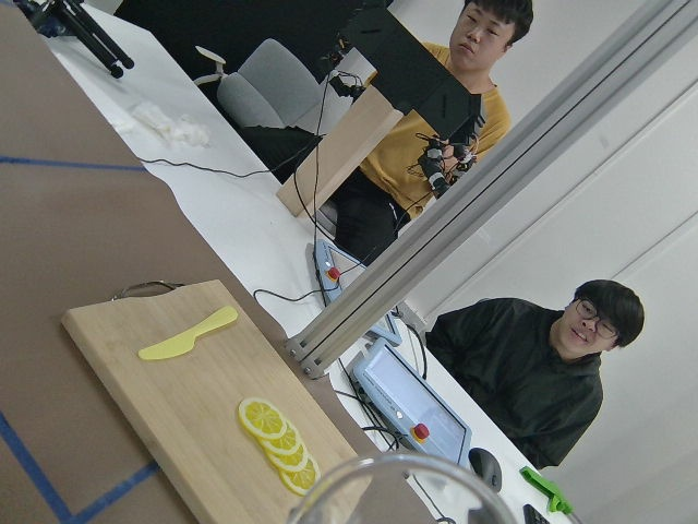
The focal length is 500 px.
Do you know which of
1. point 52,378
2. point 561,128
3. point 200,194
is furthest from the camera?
point 200,194

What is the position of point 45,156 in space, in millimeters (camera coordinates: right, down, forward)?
(-398, -135, 657)

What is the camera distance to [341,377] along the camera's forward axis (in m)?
0.99

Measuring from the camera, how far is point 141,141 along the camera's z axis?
108.7 centimetres

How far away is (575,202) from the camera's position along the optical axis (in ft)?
7.66

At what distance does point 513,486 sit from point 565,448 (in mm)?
527

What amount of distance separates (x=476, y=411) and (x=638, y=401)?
1.50 m

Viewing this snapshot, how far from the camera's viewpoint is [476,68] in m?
1.48

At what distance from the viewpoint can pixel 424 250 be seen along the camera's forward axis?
2.080 ft

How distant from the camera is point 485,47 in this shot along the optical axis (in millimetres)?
1440

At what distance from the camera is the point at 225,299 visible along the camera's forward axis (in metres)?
0.68

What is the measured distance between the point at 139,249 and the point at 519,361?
126.8cm

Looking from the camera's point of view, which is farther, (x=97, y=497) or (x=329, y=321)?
(x=329, y=321)

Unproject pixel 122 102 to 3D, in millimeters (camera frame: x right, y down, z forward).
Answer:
(-520, -361, 1151)

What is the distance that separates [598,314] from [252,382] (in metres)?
1.18

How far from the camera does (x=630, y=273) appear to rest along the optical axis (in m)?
2.30

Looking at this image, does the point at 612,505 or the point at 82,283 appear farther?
the point at 612,505

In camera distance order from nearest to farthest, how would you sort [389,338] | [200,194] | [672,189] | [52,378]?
[52,378]
[200,194]
[389,338]
[672,189]

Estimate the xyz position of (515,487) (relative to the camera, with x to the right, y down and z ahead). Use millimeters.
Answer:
(383, 527, 1170)

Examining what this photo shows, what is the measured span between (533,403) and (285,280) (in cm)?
93.4

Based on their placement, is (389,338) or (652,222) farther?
(652,222)

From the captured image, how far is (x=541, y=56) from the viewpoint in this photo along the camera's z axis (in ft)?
7.54

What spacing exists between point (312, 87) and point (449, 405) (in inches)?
67.16
